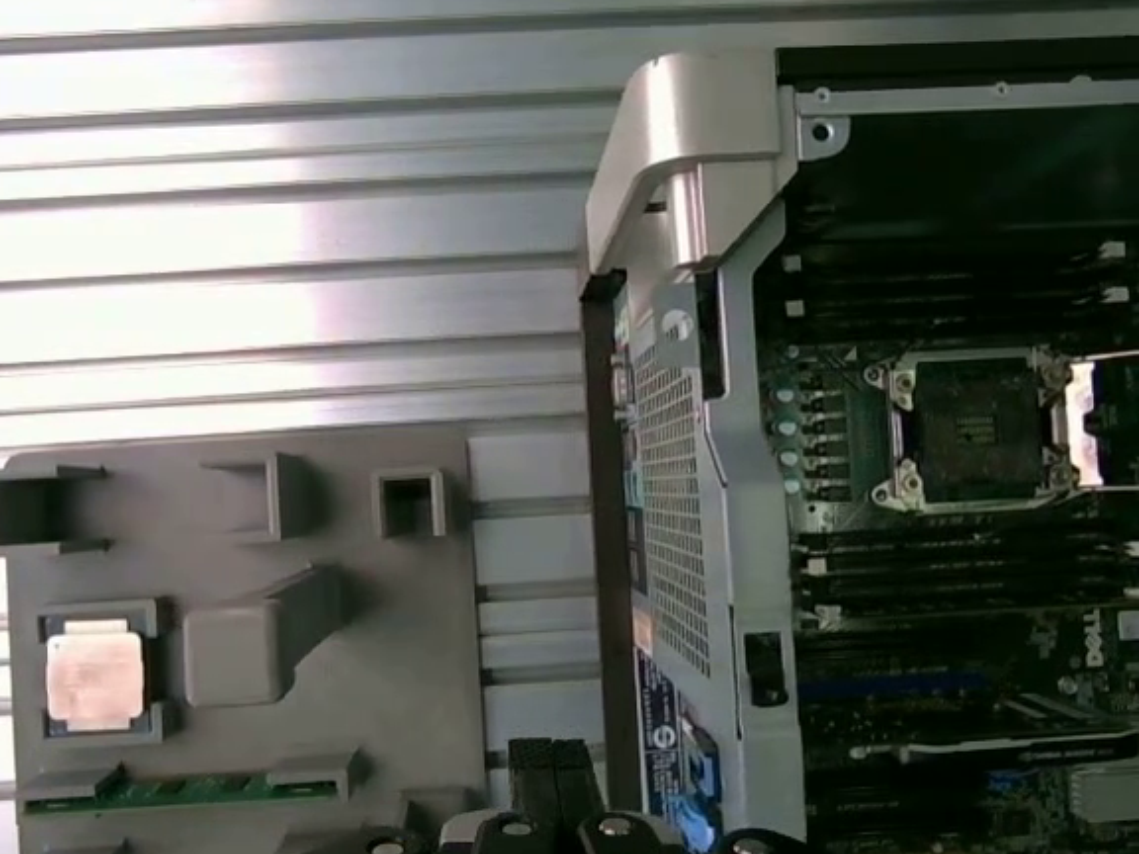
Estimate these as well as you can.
Any idea how wide the cpu socket seen at <977, 422> is? Answer in centimeters.
8.3 cm
Please report the distance between the lens and the cpu socket seen at <977, 422>. Answer in centimeters.
36.0 cm
